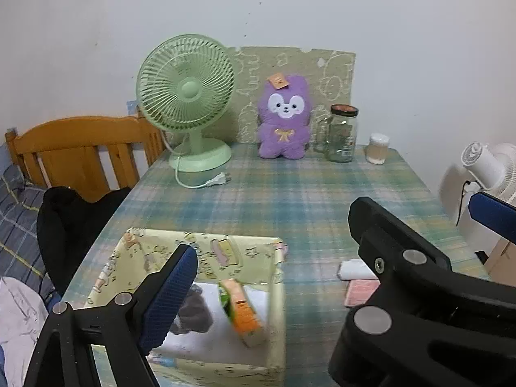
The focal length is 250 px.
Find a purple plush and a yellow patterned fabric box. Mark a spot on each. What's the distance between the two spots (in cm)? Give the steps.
Purple plush: pixel (284, 110), depth ≈ 61.0 cm
Yellow patterned fabric box: pixel (253, 261), depth ≈ 28.1 cm
Offset across the image ≈ 26.9 cm
Depth offset = 61.0 − 28.1 = 32.9 cm
Total distance = √(offset across the image² + depth offset²) = √(26.9² + 32.9²) = 42.5 cm
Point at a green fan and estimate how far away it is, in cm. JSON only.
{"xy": [185, 81], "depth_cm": 43.7}
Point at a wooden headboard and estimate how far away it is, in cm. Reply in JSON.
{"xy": [72, 164], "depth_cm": 71.3}
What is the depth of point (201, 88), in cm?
46.1
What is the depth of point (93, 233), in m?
0.649
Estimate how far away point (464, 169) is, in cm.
81.6
